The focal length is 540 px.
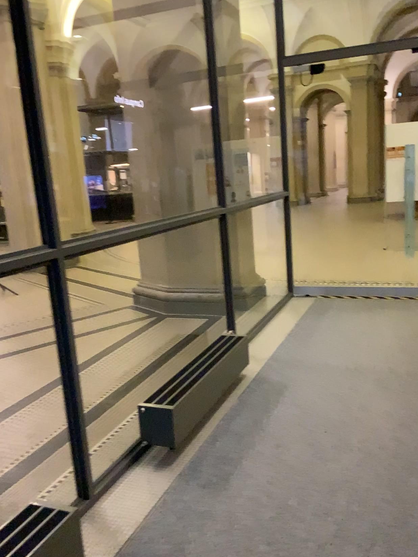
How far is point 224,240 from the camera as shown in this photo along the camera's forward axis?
4.00 meters

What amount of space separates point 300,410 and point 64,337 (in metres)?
1.51

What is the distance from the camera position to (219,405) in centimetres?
323

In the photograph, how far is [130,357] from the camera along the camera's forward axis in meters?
4.24

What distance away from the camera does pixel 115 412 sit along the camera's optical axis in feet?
10.8

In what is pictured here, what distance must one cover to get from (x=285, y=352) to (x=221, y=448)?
1.43m

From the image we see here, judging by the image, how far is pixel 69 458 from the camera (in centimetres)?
251

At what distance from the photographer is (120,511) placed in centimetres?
229

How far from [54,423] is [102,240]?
1347 mm

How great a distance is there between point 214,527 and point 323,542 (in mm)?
426

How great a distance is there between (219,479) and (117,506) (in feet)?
1.52

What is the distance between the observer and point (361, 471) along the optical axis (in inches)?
95.8

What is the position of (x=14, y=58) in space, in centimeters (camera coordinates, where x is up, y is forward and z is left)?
(82, 201, 72)

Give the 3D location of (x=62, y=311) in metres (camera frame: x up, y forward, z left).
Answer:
(-0.14, 2.21, 0.60)

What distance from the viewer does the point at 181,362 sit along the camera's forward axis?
10.4 ft

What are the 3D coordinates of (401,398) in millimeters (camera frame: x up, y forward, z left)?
(-701, 3136, -1132)

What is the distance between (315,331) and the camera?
4432 millimetres

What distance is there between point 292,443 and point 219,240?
5.62 ft
